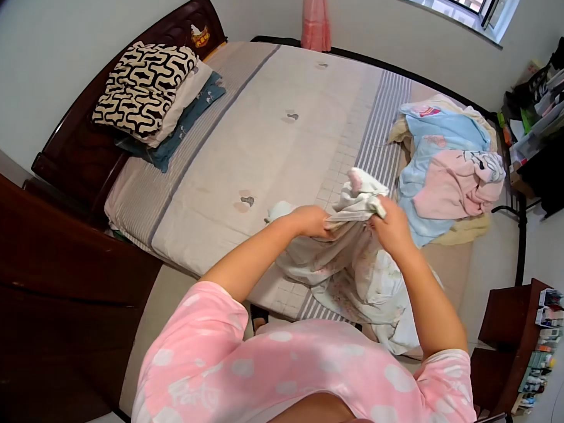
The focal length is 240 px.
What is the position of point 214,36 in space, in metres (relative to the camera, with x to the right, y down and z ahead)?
(-0.612, -1.498, 1.571)

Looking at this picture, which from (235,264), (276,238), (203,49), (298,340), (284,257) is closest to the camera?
(298,340)

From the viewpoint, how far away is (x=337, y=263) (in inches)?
35.40

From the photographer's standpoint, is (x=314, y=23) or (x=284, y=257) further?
(x=314, y=23)

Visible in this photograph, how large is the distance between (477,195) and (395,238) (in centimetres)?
88.7

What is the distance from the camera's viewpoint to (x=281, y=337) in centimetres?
31.8

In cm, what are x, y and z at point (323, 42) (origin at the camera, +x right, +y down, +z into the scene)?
(39.4, -175.0, 197.0)

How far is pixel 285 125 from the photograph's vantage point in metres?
1.367

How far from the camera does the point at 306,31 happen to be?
1840 mm

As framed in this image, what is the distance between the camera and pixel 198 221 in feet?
3.950

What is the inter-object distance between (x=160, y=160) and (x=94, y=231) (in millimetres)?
638

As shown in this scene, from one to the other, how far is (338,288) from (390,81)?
1507mm

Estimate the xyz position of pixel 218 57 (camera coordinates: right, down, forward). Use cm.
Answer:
(-54.7, -127.6, 162.4)

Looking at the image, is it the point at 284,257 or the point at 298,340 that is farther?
the point at 284,257

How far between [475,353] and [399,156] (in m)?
1.499

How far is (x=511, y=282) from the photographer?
1.207 metres

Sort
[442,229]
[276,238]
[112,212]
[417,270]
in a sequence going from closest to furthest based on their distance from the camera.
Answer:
[417,270] → [276,238] → [442,229] → [112,212]

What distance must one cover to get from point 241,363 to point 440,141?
3.700ft

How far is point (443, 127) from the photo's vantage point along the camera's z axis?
0.874 meters

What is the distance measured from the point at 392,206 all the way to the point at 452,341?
0.940 ft

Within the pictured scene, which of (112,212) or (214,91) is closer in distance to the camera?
(112,212)

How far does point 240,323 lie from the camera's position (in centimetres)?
35.9

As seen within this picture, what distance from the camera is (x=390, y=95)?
142.0 centimetres
